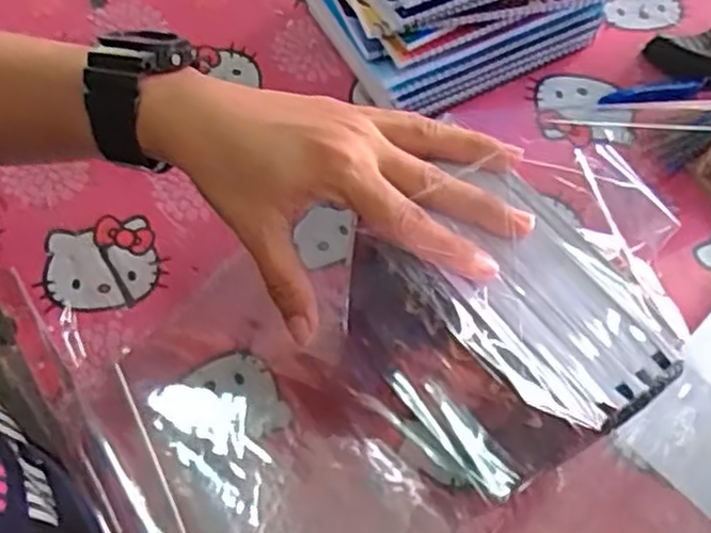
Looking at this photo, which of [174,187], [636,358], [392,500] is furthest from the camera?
[174,187]

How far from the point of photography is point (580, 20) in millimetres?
597

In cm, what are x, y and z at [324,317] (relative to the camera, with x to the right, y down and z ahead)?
(-2.2, 3.5, 51.5)

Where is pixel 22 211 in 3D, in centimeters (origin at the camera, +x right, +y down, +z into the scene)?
(-24.6, -4.1, 55.5)

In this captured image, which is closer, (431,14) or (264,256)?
(264,256)

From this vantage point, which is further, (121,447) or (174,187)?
(174,187)

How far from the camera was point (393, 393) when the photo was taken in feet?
1.639

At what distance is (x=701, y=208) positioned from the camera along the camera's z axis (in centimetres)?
58.2

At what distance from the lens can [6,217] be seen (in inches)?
21.72

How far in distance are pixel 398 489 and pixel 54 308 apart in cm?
26.5

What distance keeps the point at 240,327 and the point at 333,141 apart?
236 millimetres

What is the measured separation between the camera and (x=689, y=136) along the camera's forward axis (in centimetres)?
56.3

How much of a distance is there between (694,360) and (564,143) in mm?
195

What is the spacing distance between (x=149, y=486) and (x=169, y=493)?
0.013 m

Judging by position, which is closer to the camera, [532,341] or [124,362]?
[532,341]

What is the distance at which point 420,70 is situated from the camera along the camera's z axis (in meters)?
0.552

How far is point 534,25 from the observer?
0.572 metres

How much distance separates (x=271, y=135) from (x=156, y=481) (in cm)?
26.7

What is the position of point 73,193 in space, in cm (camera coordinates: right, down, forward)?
(-21.1, -5.5, 56.1)

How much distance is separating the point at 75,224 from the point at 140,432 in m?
0.167

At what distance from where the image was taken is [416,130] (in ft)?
1.110

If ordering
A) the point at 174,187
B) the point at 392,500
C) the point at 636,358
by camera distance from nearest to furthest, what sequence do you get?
the point at 636,358 < the point at 392,500 < the point at 174,187

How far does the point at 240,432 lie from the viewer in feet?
1.618
